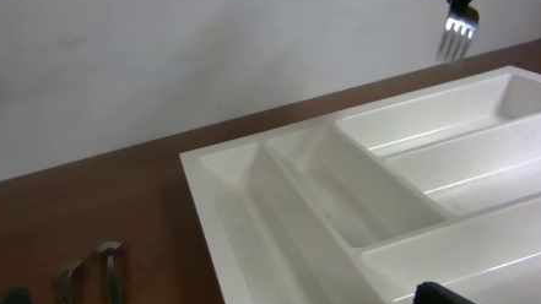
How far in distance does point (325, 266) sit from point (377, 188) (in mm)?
107

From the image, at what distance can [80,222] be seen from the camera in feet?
1.428

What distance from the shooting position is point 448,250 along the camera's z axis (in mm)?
300

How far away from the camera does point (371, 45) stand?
2.234ft

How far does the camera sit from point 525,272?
311mm

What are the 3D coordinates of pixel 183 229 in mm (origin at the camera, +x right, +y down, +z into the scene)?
(-91, 81, 405)

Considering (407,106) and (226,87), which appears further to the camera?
(226,87)

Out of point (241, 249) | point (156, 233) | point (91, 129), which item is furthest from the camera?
point (91, 129)

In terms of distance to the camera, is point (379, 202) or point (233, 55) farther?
point (233, 55)

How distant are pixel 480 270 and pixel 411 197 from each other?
71mm

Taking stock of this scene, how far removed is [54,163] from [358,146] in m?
0.445

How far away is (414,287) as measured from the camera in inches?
11.95

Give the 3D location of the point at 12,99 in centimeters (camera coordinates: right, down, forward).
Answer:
(-35.9, -7.3, 51.9)

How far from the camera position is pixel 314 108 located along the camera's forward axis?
64.3 cm

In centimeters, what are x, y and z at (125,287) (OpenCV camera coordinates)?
(-12.9, 12.1, 33.9)

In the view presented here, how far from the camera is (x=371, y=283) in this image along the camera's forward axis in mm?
254

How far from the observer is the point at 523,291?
0.296 meters

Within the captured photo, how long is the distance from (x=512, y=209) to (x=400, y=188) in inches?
3.17

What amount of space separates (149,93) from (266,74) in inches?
7.31

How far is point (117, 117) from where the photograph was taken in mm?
579

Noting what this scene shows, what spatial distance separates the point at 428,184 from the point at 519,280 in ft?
0.406

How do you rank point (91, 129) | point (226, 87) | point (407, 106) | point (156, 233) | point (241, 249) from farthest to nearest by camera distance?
point (226, 87) > point (91, 129) > point (407, 106) > point (156, 233) > point (241, 249)

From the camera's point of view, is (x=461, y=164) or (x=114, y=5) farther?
(x=114, y=5)
